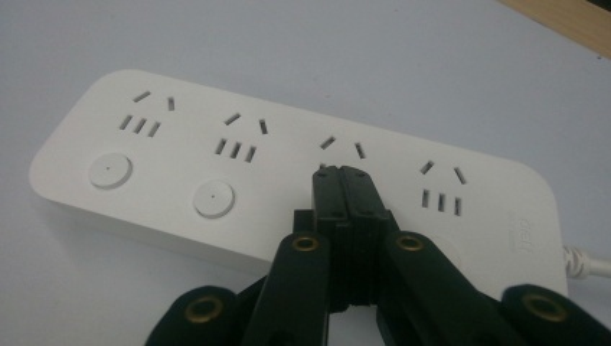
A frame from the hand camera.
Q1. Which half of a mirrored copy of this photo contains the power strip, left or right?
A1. Right

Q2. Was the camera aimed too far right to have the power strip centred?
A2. Yes

